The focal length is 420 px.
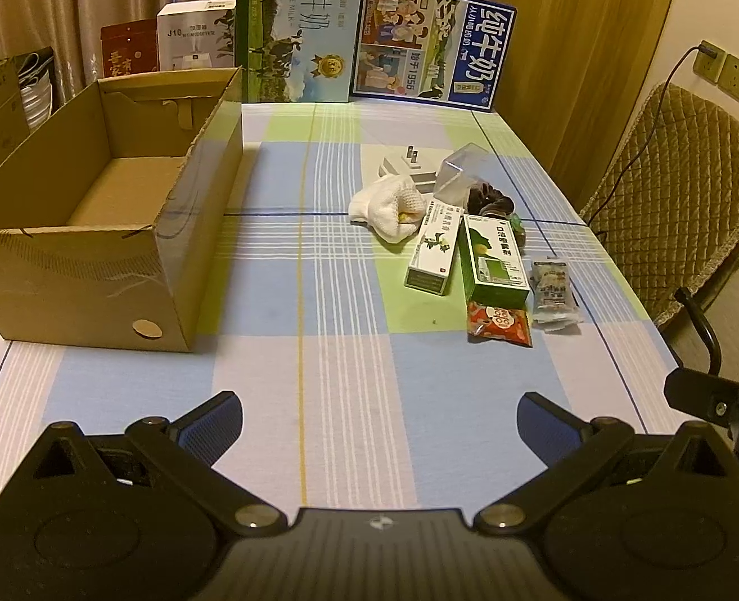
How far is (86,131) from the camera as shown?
1.398 ft

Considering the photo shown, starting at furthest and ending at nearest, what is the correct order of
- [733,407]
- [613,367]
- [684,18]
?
[684,18], [613,367], [733,407]

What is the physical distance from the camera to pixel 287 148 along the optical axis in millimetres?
569

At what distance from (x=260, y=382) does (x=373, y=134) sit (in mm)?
460

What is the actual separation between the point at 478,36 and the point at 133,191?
2.080 ft

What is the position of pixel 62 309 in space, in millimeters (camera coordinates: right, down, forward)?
(-246, 9, 270)

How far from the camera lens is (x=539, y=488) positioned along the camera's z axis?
0.215 feet

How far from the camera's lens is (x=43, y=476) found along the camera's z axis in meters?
0.062

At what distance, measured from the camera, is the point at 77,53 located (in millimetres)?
1148

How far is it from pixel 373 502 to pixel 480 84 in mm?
746

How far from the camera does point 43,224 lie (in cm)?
35.9

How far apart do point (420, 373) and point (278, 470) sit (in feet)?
0.460

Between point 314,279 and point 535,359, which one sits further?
point 314,279

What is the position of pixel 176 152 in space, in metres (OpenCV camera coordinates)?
(-0.273, -0.207, 0.523)

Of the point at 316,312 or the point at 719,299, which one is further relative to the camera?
the point at 719,299

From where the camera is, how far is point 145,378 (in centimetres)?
30.2

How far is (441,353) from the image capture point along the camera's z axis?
1.178ft

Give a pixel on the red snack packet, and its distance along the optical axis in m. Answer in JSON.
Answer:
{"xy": [498, 324], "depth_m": 0.366}
